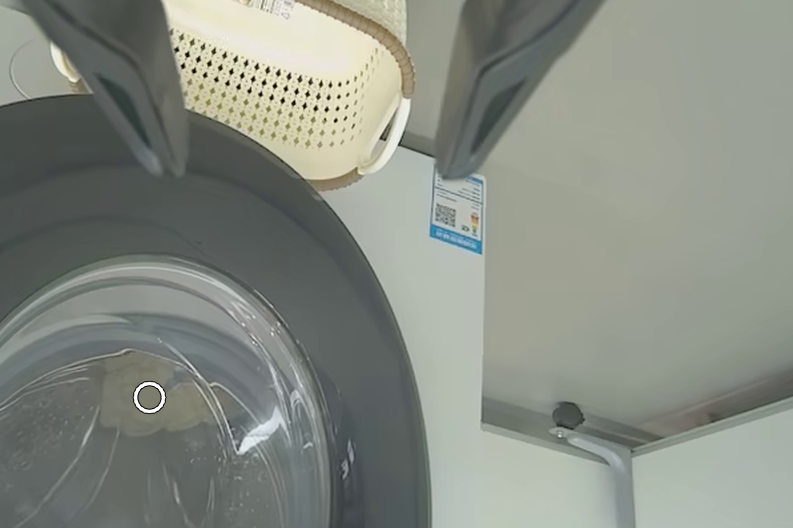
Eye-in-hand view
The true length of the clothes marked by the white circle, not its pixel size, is eleven centimetres.
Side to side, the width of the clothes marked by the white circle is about six centimetres.
